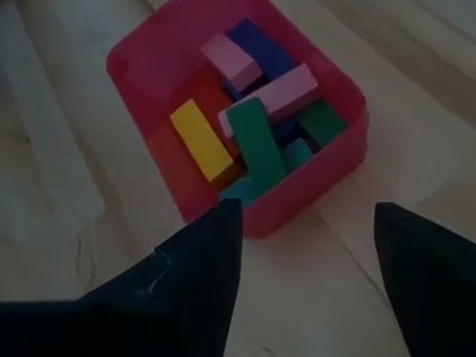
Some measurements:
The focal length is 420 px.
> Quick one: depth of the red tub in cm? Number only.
35.3
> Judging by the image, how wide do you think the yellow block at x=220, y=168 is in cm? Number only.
2.5
